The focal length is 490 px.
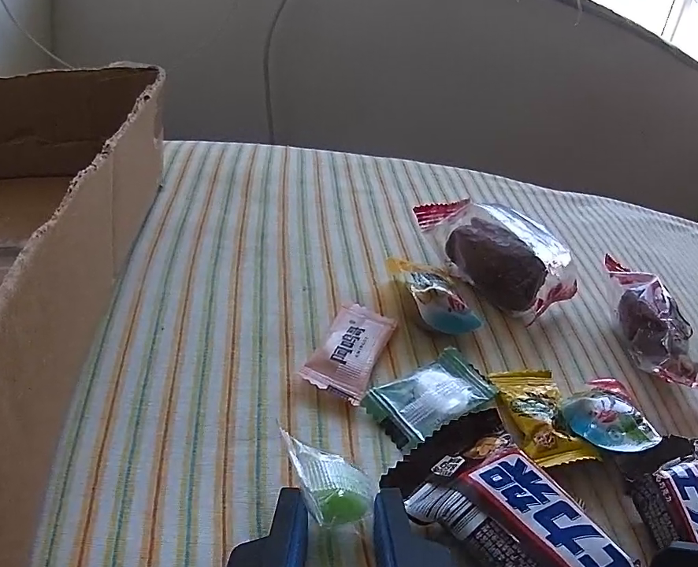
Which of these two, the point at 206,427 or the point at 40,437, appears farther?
the point at 206,427

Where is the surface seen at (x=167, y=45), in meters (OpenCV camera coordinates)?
(-0.220, -0.310, 0.528)

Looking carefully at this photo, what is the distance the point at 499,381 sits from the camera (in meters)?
0.167

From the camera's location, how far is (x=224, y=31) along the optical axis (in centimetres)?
53.1

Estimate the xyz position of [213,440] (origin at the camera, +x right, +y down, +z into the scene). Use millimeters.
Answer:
(-39, 44, 128)

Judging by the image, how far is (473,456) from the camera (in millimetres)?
121

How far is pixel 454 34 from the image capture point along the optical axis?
22.48 inches

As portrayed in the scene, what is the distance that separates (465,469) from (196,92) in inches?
23.24

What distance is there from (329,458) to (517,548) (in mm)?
52

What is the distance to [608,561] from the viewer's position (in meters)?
0.093

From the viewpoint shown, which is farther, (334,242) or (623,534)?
(334,242)

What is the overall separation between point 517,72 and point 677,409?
1.864ft

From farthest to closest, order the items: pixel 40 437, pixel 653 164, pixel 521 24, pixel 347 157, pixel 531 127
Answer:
pixel 653 164 → pixel 531 127 → pixel 521 24 → pixel 347 157 → pixel 40 437

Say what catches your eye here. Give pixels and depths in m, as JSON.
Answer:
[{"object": "brown cake", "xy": [508, 257], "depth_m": 0.193}, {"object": "teal candy", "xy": [429, 399], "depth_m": 0.150}, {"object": "striped cloth", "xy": [209, 297], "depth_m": 0.177}, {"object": "open cardboard box", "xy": [35, 368], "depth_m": 0.093}, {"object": "pink candy", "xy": [350, 352], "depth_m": 0.160}, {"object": "yellow packet", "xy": [540, 415], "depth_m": 0.150}]

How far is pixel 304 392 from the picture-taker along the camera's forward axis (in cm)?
14.9

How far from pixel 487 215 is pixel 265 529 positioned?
153 millimetres

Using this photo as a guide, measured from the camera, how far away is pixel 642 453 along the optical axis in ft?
0.440

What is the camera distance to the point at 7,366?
0.250ft
